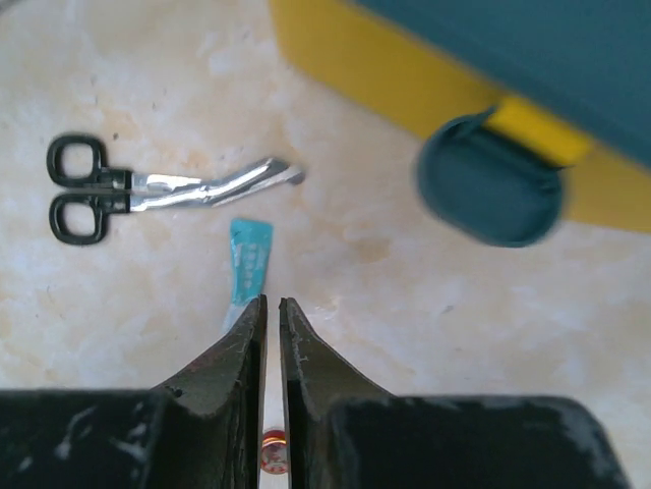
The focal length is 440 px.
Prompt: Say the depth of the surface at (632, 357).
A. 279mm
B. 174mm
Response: A

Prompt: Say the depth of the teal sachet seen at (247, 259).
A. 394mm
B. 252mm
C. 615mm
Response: B

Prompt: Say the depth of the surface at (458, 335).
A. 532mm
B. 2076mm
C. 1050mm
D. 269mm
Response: D

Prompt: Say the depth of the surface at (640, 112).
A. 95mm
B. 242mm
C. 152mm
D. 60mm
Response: C

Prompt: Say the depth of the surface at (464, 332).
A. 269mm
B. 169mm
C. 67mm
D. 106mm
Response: A

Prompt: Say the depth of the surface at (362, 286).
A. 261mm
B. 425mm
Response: A

